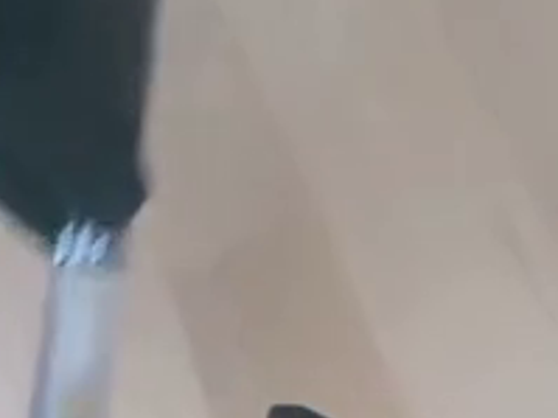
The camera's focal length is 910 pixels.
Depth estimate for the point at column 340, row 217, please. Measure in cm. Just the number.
23.8

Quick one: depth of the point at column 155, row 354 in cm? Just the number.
25.3

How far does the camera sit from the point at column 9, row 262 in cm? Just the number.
28.7

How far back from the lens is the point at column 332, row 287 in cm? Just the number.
23.4

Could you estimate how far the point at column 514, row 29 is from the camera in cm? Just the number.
22.9

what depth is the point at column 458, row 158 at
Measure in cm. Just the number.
22.8

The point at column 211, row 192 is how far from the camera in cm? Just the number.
25.7

